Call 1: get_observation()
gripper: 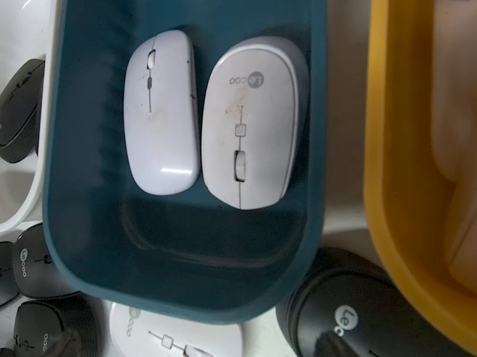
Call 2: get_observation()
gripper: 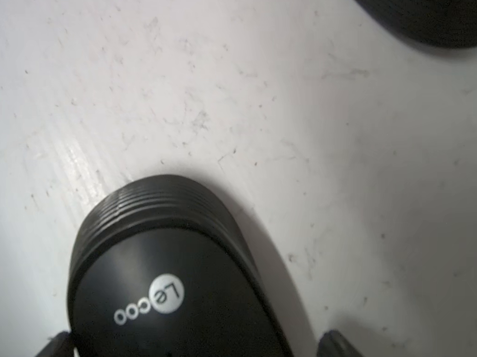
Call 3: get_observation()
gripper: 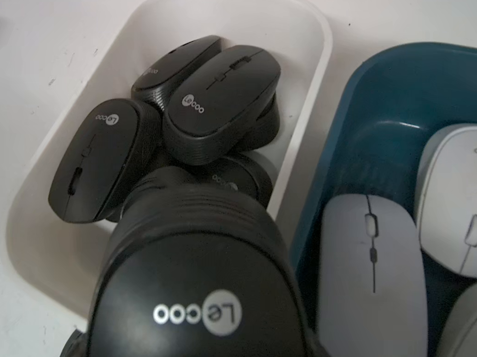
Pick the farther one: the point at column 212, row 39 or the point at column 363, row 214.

The point at column 212, row 39.

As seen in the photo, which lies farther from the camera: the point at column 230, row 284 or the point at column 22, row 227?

The point at column 22, row 227.

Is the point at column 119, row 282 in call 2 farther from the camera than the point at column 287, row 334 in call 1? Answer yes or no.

No.

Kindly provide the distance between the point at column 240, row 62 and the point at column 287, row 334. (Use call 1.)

About 5.5 inches.

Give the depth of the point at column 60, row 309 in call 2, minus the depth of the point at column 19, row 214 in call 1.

-3.0 inches.

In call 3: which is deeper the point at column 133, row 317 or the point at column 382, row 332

The point at column 382, row 332.

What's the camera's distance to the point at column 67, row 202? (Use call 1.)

About 7.4 inches.

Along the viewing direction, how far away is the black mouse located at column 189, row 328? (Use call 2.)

About 3.3 inches.

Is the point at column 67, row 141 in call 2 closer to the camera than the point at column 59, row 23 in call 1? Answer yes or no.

Yes.

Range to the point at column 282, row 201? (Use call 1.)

About 7.4 inches.

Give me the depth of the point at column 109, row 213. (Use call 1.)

About 8.5 inches.

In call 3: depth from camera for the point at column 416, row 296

About 7.5 inches.

